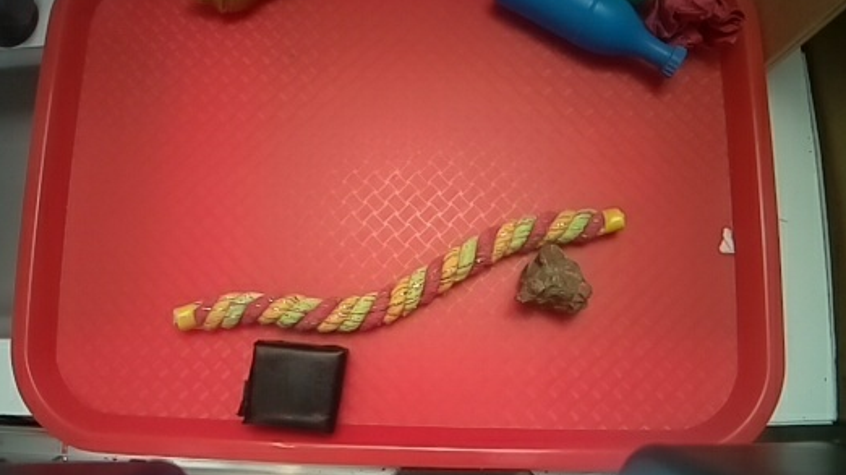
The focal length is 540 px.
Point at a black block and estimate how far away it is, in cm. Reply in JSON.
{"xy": [295, 385], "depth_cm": 27.2}
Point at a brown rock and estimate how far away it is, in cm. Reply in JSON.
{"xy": [556, 281], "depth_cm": 27.3}
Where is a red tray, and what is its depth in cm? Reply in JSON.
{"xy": [397, 430], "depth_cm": 28.5}
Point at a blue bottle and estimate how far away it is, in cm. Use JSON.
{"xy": [585, 8], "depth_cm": 27.8}
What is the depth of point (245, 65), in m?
0.314
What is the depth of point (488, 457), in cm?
27.1
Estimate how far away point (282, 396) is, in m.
0.271
